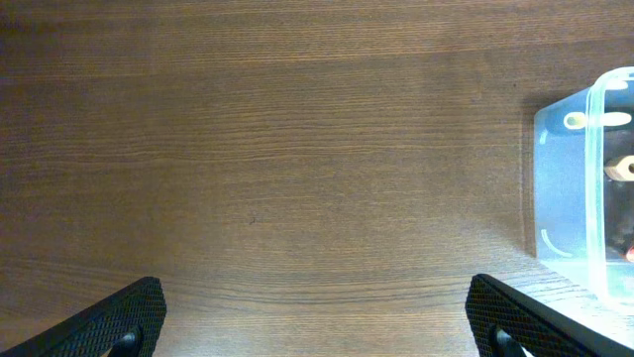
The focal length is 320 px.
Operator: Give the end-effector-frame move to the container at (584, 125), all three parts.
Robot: The fingertips need to go 20.9 cm right, 0.0 cm up and 17.2 cm forward.
